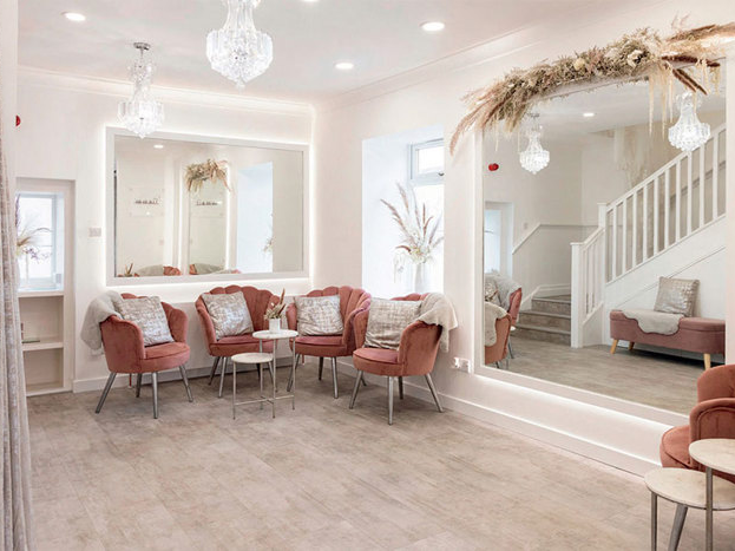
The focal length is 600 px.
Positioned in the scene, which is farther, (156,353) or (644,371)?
(156,353)

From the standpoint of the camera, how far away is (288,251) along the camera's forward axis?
21.7 feet

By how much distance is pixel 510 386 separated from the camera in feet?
14.4

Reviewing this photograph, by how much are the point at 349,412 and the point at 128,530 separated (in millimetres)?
2217

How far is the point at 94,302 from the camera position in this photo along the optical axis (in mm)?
4850

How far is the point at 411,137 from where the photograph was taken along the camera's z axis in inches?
226

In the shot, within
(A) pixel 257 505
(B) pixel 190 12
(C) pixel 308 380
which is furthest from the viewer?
(C) pixel 308 380

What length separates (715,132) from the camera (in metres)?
3.14

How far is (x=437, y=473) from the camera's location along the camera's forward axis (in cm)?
351

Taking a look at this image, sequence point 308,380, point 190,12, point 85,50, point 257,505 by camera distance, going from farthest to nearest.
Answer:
1. point 308,380
2. point 85,50
3. point 190,12
4. point 257,505

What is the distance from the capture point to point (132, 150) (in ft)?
18.7

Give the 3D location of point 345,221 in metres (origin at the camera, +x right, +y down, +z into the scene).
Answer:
(-0.23, -0.56, 6.23)

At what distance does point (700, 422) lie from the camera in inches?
102

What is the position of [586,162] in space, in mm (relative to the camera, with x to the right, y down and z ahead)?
(1376, -711, 3768)

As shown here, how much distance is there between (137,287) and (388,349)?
2575mm

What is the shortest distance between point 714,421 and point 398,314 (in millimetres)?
2740

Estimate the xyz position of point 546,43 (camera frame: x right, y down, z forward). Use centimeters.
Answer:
(121, -156, 404)

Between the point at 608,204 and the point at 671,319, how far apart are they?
2.54ft

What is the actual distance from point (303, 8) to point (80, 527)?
3.17 meters

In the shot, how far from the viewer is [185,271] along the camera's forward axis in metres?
6.01

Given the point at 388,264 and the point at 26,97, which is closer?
the point at 26,97

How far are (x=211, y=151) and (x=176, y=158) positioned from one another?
37cm

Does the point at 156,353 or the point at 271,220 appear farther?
the point at 271,220
